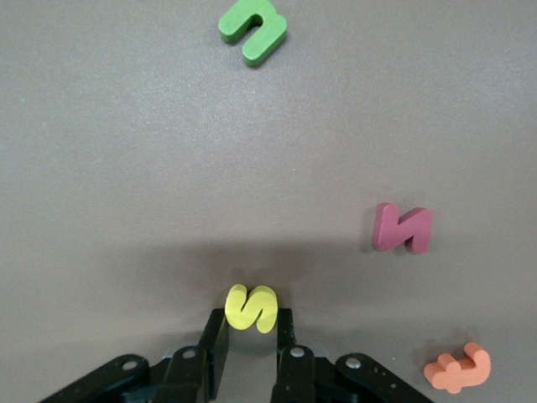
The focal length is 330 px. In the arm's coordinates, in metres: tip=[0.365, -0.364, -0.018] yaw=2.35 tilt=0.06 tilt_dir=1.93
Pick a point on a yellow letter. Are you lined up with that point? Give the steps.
Yellow letter: at (262, 304)
Going straight down, the gripper lands at: (250, 328)
Error right in the picture ≈ 0.006 m
Error up in the picture ≈ 0.018 m
Picture right, in the arm's axes = (cos(yaw), sin(yaw)) = (cos(2.35), sin(2.35)) = (-0.703, 0.711)
Picture up, in the arm's axes = (-sin(yaw), cos(yaw)) = (-0.711, -0.703)
Move = error right * picture right + error up * picture up = 0.006 * (-0.703, 0.711) + 0.018 * (-0.711, -0.703) = (-0.017, -0.008) m
Goal = tip + move = (0.365, -0.364) + (-0.017, -0.008) = (0.348, -0.372) m
Distance to move = sqrt((-0.017)^2 + (-0.008)^2) = 0.019 m
Lined up (within 0.02 m)? 0.019 < 0.02, so yes
